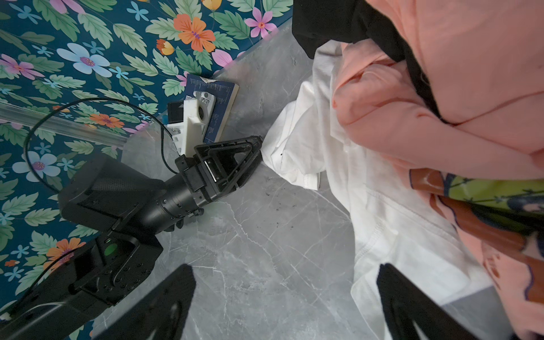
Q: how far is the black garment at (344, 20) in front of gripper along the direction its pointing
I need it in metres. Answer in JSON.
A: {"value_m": 0.15}
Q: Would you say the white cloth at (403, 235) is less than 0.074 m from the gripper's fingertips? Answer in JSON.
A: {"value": false}
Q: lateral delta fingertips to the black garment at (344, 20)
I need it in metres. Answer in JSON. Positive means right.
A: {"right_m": 0.06}
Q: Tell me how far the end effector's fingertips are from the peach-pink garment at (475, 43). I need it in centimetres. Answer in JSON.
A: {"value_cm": 16}
